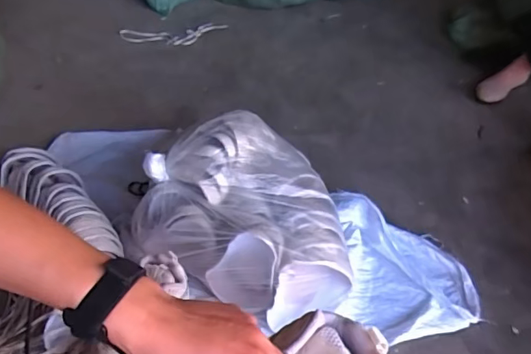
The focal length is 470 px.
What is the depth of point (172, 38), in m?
1.713
